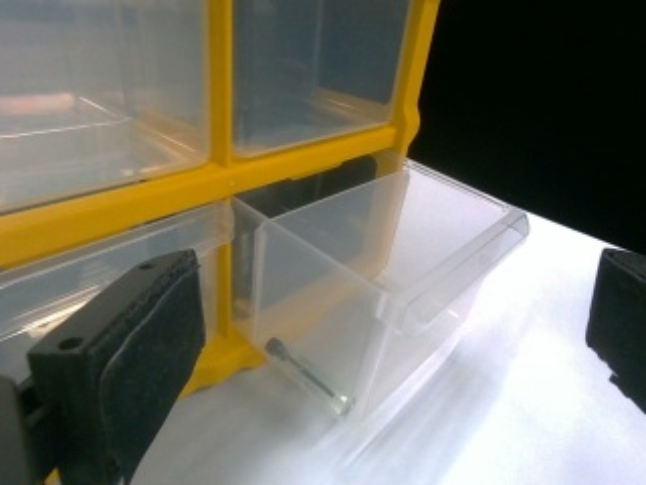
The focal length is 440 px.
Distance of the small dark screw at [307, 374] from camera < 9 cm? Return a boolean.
False

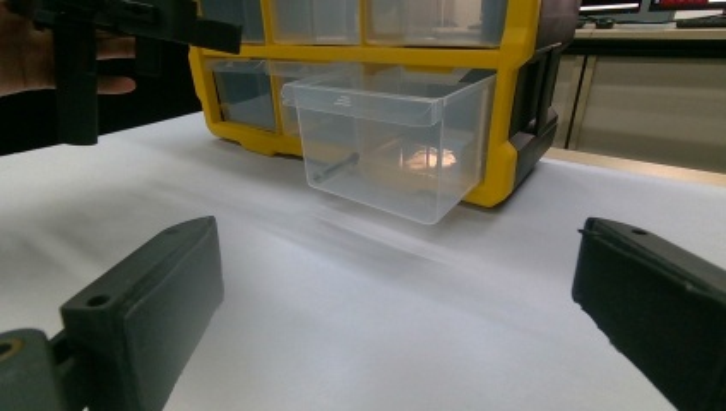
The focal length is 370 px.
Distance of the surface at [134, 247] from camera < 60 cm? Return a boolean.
True

